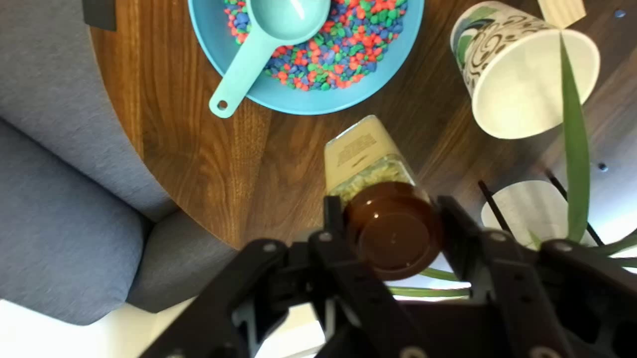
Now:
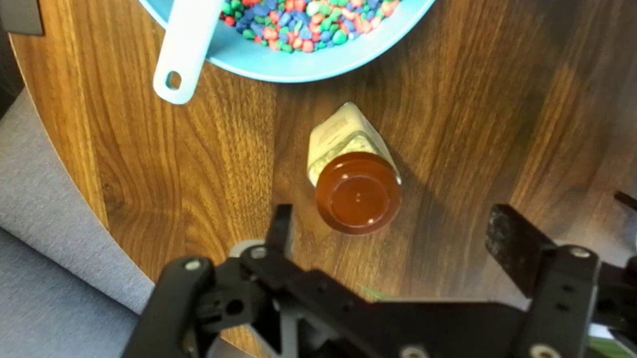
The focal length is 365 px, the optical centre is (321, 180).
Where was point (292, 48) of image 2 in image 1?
[295, 86]
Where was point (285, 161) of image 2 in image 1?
[276, 135]
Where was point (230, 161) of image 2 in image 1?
[238, 130]
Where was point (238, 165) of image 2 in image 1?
[243, 133]
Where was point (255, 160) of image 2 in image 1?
[255, 132]
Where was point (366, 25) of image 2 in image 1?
[342, 83]
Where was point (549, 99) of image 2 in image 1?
[450, 123]
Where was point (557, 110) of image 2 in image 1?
[453, 130]
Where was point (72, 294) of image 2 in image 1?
[48, 168]
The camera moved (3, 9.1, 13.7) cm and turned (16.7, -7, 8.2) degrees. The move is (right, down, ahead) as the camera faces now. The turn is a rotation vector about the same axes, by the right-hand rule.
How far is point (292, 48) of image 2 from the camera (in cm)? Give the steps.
In image 1: (295, 86)
Lens distortion: small
Without the rotation = (295, 86) rotated by (-16.7, 7, -8.2) degrees = (335, 196)
Shift in y = 196 - 48 = 148 px
Pixels from centre = 196 - 180 = 16 px
Depth = (focal length * move down - pixels from centre * move ahead) / shift = (365 * 9.1 - 16 * 13.7) / 148 = (3321.5 - 219.2) / 148 = 3102.3 / 148 = 21.0 cm
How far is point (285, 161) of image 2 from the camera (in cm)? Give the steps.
In image 1: (276, 135)
Lens distortion: small
Without the rotation = (276, 135) rotated by (-16.7, 7, -8.2) degrees = (323, 246)
Shift in y = 246 - 161 = 85 px
Pixels from centre = 246 - 180 = 66 px
Depth = (focal length * move down - pixels from centre * move ahead) / shift = (365 * 9.1 - 66 * 13.7) / 85 = (3321.5 - 904.2) / 85 = 2417.3 / 85 = 28.4 cm
